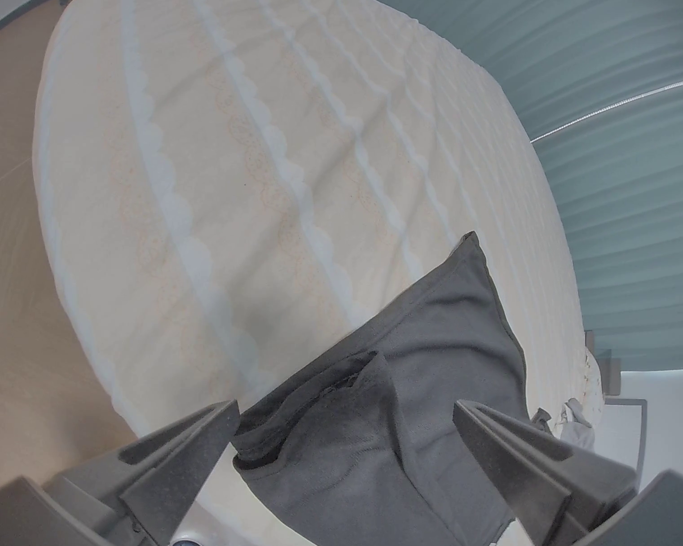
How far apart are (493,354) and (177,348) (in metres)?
0.299

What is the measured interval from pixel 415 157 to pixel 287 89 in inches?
5.63

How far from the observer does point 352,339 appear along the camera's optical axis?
0.151m

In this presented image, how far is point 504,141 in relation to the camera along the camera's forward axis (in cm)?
48.3

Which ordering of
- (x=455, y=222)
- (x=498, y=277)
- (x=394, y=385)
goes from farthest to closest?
(x=498, y=277), (x=455, y=222), (x=394, y=385)

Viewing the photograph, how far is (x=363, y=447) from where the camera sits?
0.449ft

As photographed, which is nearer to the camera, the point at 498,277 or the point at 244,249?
the point at 244,249

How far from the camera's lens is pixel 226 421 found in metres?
0.078

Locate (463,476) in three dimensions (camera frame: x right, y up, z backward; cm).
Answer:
(13.9, -22.7, -18.5)

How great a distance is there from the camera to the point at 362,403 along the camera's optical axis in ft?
0.461

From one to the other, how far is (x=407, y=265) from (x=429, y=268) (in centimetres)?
3.2

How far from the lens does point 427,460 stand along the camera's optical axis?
16.1cm

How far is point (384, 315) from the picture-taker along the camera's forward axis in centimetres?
16.8

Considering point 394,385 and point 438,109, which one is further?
point 438,109

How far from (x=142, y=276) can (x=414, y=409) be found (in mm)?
205

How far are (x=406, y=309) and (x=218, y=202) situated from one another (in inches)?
5.92

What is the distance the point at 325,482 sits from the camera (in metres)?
0.119

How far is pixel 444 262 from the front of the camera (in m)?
0.221

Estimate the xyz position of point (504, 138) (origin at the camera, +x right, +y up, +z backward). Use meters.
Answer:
(0.426, 0.364, -0.495)

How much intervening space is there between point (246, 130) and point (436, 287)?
195mm

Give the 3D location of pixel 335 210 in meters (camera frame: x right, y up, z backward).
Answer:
(-0.004, 0.045, -0.166)

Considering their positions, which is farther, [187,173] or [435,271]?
[435,271]

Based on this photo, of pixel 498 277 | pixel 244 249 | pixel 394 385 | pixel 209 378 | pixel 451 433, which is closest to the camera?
pixel 209 378
